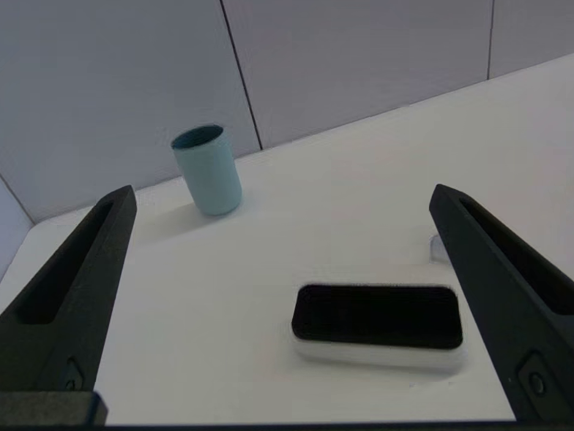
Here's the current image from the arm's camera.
Q: How long is the pale blue cup in actual size in inches?
A: My estimate is 4.9 inches.
Q: Is the pale blue cup more than 5 inches wide, edge to edge? (Y/N)
A: N
Q: Where along the depth axis is the pale blue cup, counting from the camera in inches?
A: 19.5 inches.
